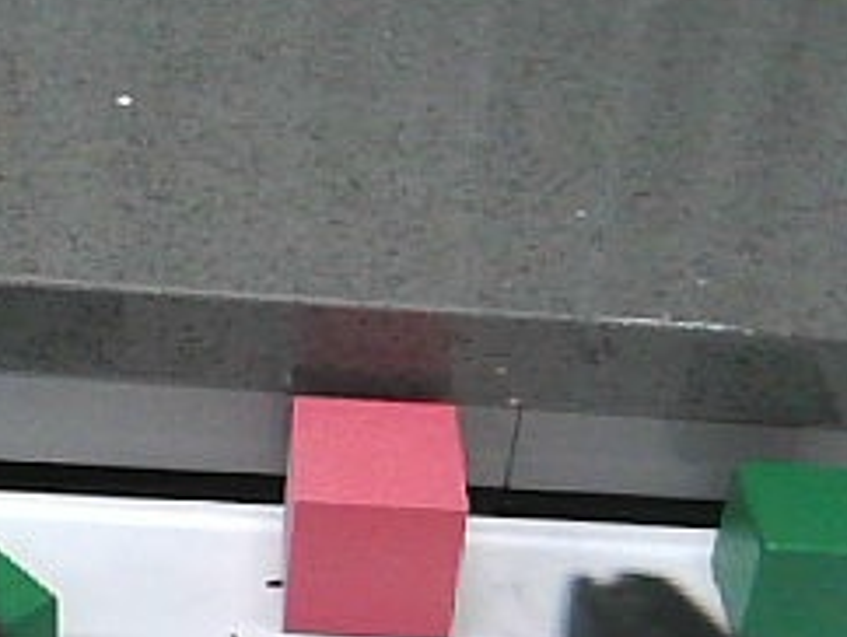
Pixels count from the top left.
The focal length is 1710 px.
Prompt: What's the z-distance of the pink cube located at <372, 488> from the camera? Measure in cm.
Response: 57.9 cm

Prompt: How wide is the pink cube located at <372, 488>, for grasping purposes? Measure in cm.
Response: 5.9 cm

